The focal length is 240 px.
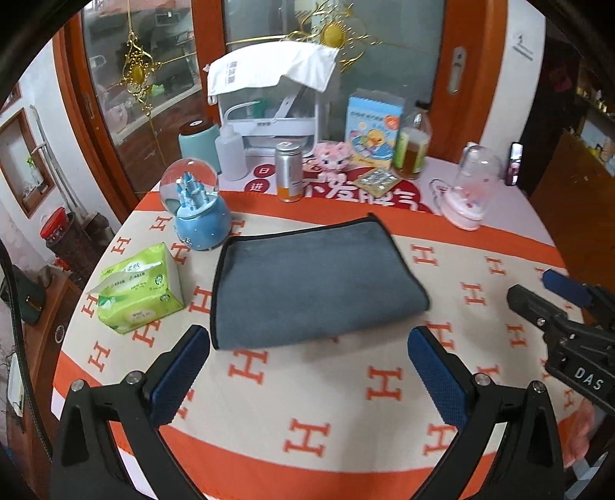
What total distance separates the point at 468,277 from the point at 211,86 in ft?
2.19

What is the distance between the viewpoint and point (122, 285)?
0.26 metres

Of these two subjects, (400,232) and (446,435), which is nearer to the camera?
(446,435)

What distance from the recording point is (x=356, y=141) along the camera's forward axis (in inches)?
20.98

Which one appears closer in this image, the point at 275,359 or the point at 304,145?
the point at 275,359

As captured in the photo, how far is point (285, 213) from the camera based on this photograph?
17.56 inches

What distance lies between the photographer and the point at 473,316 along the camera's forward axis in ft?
0.99

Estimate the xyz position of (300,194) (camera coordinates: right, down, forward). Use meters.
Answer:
(-0.014, -0.110, 0.462)

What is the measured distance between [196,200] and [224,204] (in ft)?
0.18

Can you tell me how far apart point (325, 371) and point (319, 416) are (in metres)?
0.06

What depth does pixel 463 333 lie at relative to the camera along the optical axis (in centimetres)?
28.7

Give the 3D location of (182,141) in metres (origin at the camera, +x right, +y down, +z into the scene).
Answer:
(-0.291, -0.256, 0.457)

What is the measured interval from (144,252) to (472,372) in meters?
0.52

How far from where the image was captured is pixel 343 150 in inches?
18.68

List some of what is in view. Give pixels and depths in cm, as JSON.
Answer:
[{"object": "table cloth", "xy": [319, 389], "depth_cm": 25.0}, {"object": "gray towel", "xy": [315, 284], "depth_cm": 33.1}, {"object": "blue snow globe", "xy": [196, 215], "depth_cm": 33.7}, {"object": "green tissue pack", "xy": [136, 292], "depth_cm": 26.2}]

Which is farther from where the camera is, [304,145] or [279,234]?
[304,145]

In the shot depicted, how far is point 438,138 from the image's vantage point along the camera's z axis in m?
0.60

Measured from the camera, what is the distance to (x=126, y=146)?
0.90 m
